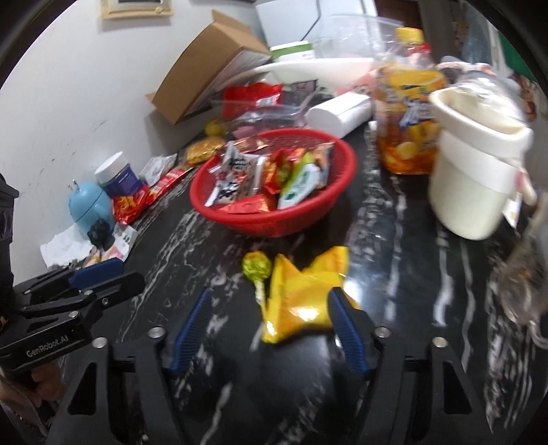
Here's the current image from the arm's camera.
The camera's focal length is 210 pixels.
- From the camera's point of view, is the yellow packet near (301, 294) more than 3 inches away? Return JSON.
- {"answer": true}
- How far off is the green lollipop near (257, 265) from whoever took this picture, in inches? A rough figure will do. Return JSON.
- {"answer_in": 7}
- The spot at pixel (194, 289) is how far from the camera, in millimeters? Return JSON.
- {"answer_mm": 203}
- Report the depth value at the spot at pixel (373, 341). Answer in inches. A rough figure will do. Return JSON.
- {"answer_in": 3}
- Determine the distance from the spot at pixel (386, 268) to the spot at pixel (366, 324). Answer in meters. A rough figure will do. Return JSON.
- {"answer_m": 0.11}
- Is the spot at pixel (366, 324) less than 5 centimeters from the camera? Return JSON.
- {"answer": false}
